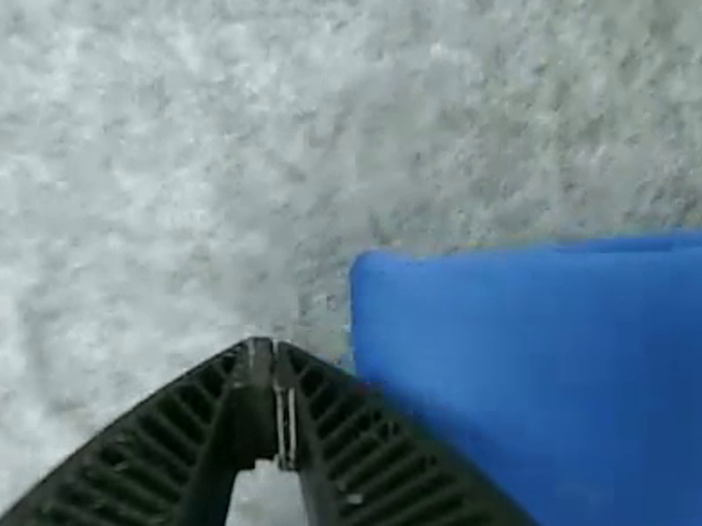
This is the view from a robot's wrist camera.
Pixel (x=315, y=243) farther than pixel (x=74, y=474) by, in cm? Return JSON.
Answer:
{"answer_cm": 3.4}
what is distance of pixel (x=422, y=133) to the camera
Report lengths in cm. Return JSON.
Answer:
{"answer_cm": 12.8}
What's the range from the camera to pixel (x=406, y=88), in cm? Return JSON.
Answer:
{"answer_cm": 12.6}
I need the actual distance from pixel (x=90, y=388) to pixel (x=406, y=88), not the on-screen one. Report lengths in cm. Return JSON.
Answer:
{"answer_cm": 7.0}
